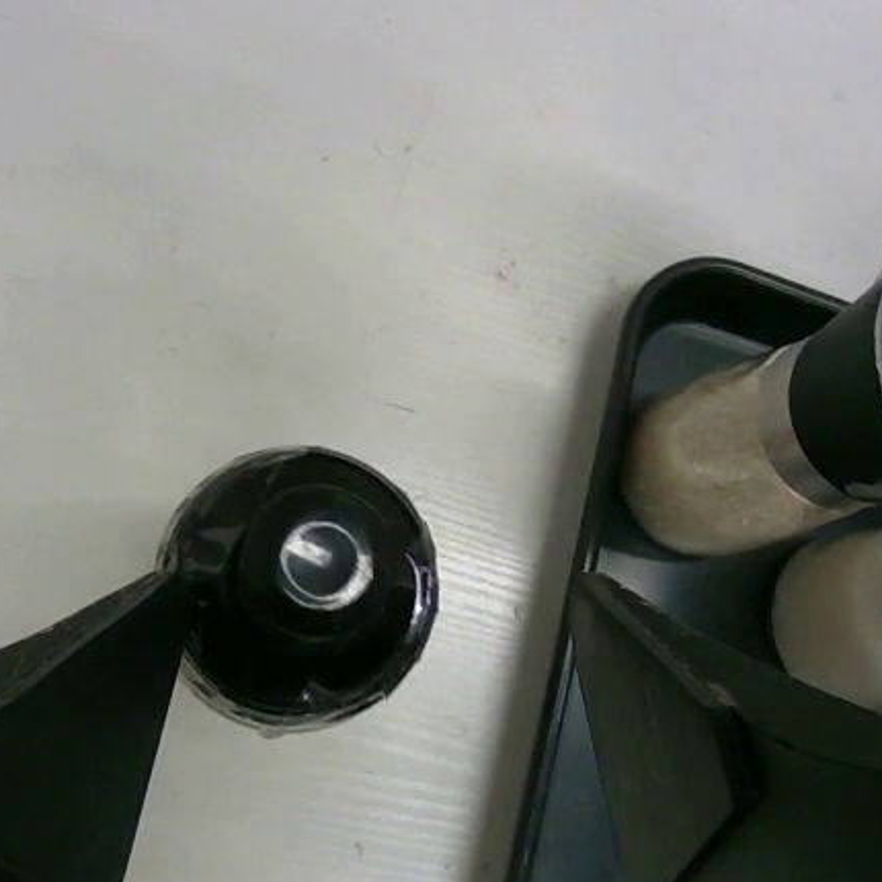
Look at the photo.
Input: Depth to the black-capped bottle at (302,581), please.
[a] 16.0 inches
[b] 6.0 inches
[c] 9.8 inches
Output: b
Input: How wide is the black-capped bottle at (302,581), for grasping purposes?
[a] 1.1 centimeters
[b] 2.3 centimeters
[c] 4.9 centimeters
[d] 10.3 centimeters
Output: c
